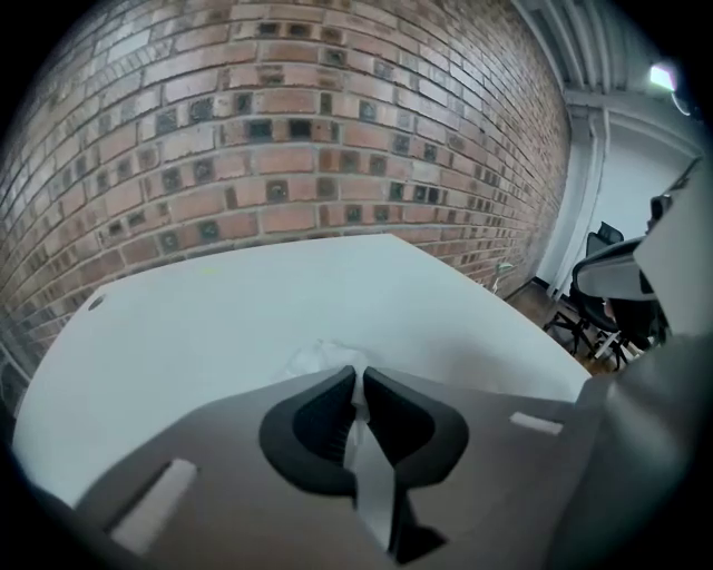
In camera coordinates, the white tissue @ (x=316, y=359) has a depth of 14 cm.
The z-distance from the camera to the spot at pixel (x=199, y=296) is 18 cm.
Of the spot at pixel (x=439, y=295) and the spot at pixel (x=332, y=200), the lower depth value goes to the spot at pixel (x=439, y=295).
